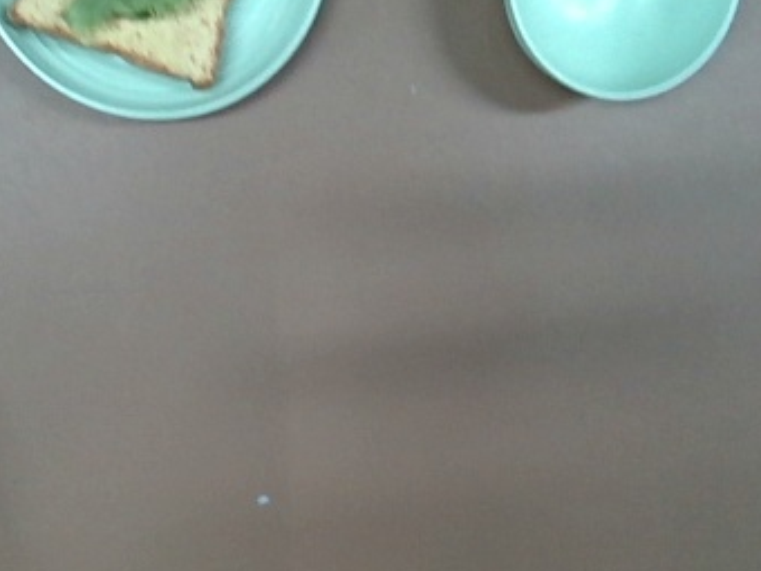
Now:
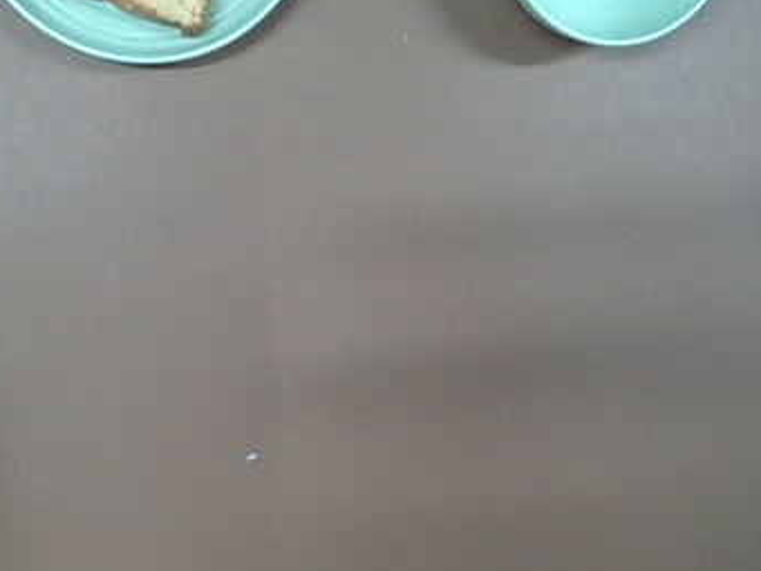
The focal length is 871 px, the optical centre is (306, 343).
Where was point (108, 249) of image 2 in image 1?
[120, 299]
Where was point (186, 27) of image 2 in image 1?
[197, 83]
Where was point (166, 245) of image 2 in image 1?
[177, 294]
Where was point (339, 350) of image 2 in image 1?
[348, 395]
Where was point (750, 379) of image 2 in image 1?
[753, 417]
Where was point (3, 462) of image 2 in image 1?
[17, 508]
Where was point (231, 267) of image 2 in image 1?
[242, 315]
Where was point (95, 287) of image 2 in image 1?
[107, 336]
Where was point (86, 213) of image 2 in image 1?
[98, 264]
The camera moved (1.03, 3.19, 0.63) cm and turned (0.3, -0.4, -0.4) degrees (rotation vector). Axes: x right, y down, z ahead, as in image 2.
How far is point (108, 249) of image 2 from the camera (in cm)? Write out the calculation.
In image 1: (120, 299)
Lens distortion: small
Without the rotation = (120, 299) rotated by (-0.3, 0.4, 0.4) degrees = (127, 302)
Shift in y = 302 - 249 = 53 px
Pixels from centre = 302 - 343 = -41 px
Depth = (focal length * move down - pixels from centre * move ahead) / shift = (871 * 3.19 - (-41) * 0.63) / 53 = (2778.49 - (-25.83)) / 53 = 2804.32 / 53 = 52.9 cm
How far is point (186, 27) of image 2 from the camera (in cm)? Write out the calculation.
In image 1: (197, 83)
Lens distortion: small
Without the rotation = (197, 83) rotated by (-0.3, 0.4, 0.4) degrees = (205, 87)
Shift in y = 87 - 27 = 60 px
Pixels from centre = 87 - 343 = -256 px
Depth = (focal length * move down - pixels from centre * move ahead) / shift = (871 * 3.19 - (-256) * 0.63) / 60 = (2778.49 - (-161.28)) / 60 = 2939.77 / 60 = 49.0 cm
